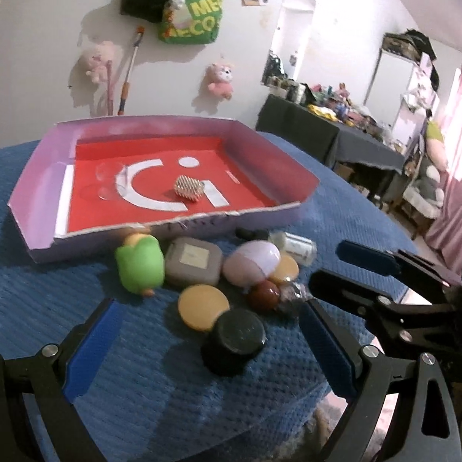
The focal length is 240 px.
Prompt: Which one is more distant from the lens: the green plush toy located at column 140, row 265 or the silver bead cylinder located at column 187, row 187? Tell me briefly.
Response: Farther: the silver bead cylinder

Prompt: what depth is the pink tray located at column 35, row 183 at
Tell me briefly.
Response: Close to 198 mm.

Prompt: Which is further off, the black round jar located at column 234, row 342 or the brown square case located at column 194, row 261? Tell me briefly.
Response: The brown square case is further away.

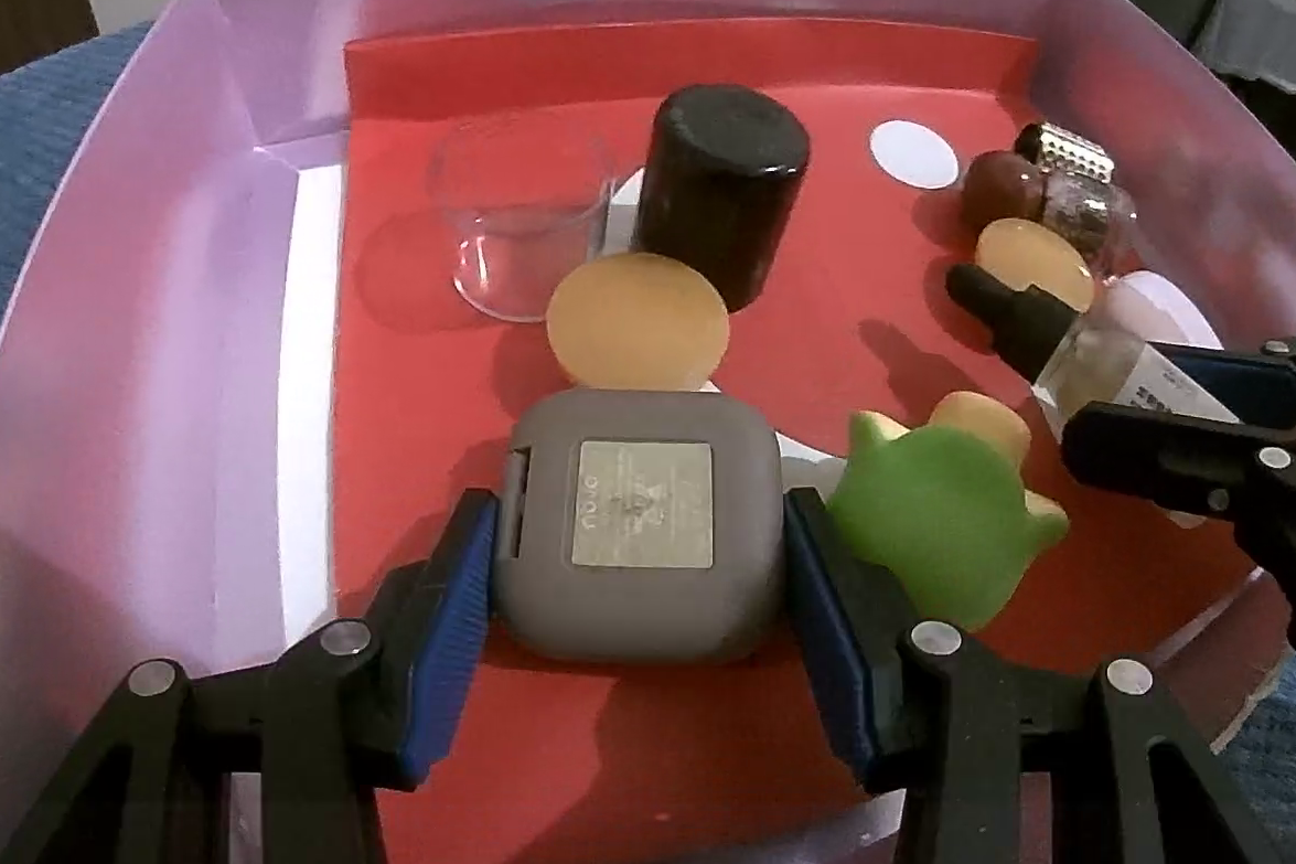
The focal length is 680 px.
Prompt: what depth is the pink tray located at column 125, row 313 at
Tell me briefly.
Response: Close to 104 mm.

